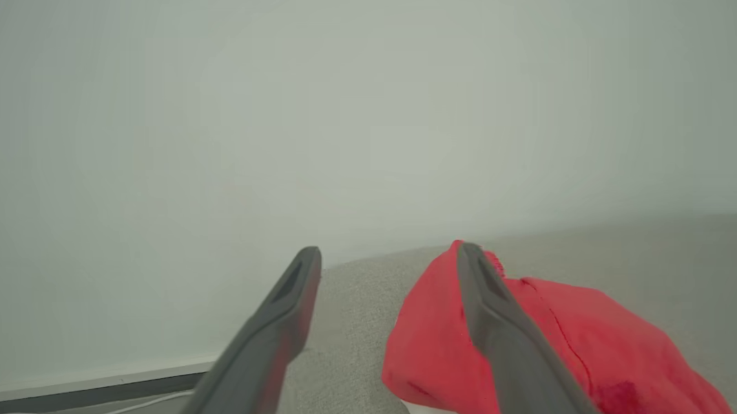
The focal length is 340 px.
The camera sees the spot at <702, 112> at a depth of 0.63 metres.
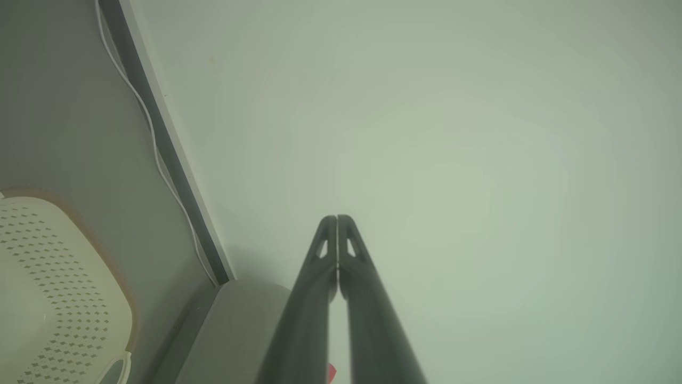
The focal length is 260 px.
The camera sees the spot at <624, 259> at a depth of 0.77 metres.
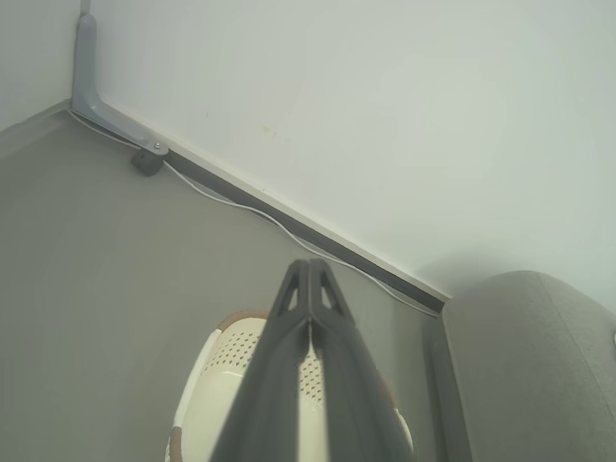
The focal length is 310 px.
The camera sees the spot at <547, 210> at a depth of 0.68 metres.
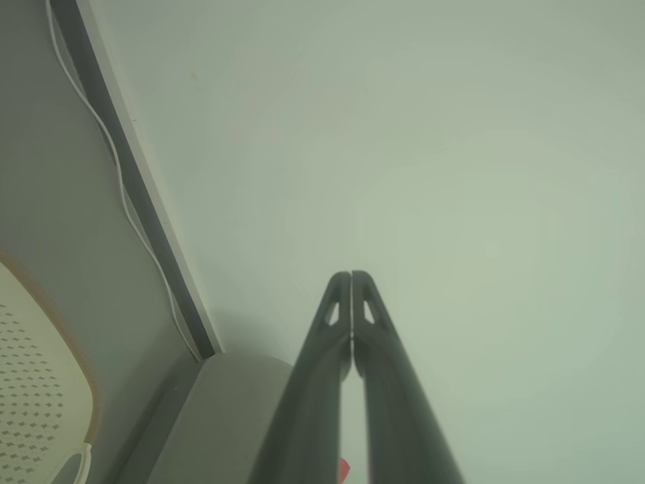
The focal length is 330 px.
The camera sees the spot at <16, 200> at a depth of 0.51 metres.
